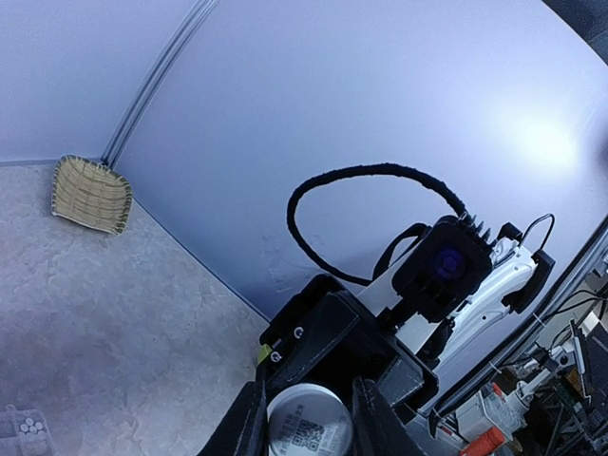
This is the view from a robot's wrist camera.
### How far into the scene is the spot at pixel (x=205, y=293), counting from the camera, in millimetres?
592 mm

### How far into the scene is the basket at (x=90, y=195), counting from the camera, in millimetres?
558 mm

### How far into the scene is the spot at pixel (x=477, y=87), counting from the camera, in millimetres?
570 mm

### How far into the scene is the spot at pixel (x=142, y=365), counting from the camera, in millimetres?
370 mm

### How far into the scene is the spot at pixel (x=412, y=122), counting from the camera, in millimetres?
611 mm

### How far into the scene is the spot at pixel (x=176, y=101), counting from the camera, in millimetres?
703 mm

